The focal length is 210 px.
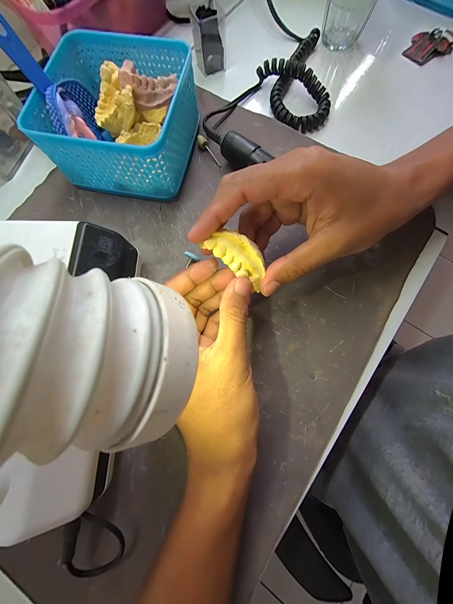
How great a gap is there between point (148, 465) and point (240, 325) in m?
0.146

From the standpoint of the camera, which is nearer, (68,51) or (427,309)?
(68,51)

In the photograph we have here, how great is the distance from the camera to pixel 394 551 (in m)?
0.173

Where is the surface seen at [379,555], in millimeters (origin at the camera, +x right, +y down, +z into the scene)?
(128, 212, 172)

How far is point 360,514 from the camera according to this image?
0.213 meters

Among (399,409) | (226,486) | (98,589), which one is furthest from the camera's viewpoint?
(399,409)

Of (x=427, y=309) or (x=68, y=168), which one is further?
(x=427, y=309)

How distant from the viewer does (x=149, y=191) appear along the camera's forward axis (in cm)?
21.7

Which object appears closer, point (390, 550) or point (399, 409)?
point (390, 550)

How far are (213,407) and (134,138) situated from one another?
260mm

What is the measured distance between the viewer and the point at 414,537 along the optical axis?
0.154 m

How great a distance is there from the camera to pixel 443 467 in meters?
0.170

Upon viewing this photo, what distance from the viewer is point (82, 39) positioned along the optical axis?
8.12 inches

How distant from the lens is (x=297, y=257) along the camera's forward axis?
0.465 feet

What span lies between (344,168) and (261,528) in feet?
0.846

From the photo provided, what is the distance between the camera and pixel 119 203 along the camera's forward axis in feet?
0.758

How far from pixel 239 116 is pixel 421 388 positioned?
0.387 metres

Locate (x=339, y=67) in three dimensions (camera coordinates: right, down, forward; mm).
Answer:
(157, -326, 287)

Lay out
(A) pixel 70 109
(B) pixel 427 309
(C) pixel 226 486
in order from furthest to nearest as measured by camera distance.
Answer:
(B) pixel 427 309
(A) pixel 70 109
(C) pixel 226 486

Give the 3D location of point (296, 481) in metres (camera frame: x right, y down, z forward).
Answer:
(0.056, 0.144, 0.166)

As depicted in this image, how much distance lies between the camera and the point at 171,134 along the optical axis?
188 millimetres

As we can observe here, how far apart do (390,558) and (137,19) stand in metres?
0.643

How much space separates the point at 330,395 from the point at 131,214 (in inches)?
10.58
